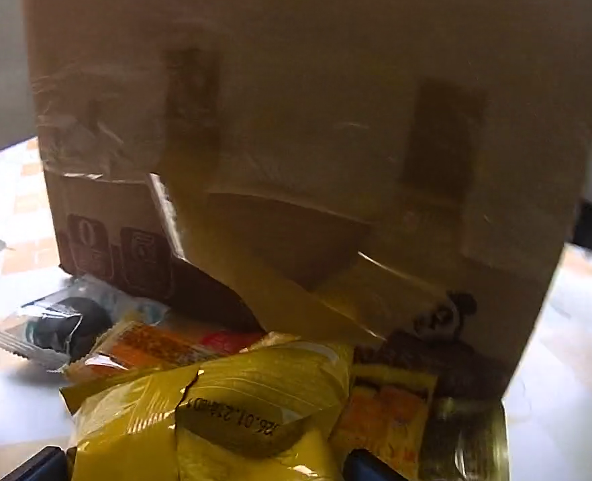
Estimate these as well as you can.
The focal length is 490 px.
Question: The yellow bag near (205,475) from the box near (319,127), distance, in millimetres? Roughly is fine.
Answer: 147

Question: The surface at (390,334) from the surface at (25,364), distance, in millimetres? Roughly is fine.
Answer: 194

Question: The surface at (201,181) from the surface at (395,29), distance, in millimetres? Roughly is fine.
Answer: 114

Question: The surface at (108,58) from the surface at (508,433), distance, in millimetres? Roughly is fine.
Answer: 271

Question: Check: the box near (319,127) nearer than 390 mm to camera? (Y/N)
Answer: Y.

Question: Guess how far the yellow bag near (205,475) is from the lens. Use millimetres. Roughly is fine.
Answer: 100

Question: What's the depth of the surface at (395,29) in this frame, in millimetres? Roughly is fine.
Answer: 176

